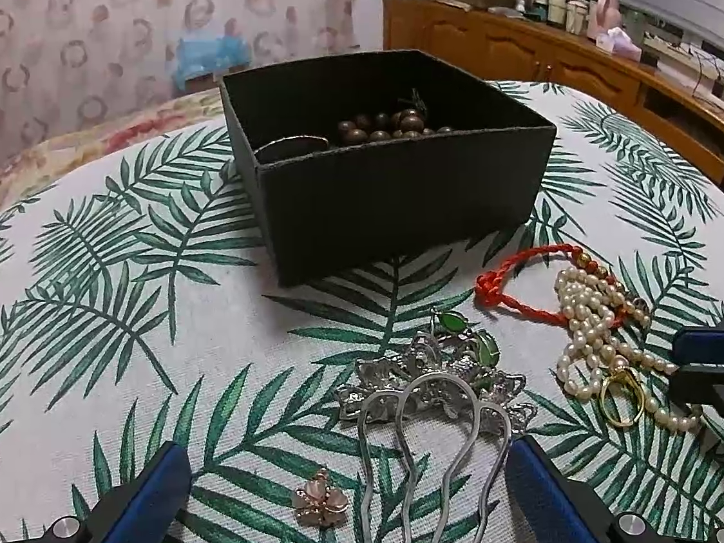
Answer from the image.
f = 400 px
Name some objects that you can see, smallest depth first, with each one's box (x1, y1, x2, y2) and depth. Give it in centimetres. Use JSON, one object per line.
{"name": "pink flower charm", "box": [292, 468, 349, 528], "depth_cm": 10.6}
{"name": "gold ring", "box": [599, 368, 645, 430], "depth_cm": 12.5}
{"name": "black box", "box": [221, 50, 557, 285], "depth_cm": 13.5}
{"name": "red string bracelet", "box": [475, 244, 625, 329], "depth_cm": 14.8}
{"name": "pearl necklace", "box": [555, 267, 702, 432], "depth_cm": 14.9}
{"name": "wooden cabinet", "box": [541, 48, 640, 113], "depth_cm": 96.6}
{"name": "wooden cabinet", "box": [481, 27, 548, 81], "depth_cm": 119.4}
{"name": "wooden cabinet", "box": [424, 17, 486, 76], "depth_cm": 137.6}
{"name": "blue plastic bag", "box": [173, 35, 252, 91], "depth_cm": 146.0}
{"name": "wooden cabinet", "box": [384, 1, 424, 50], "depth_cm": 162.3}

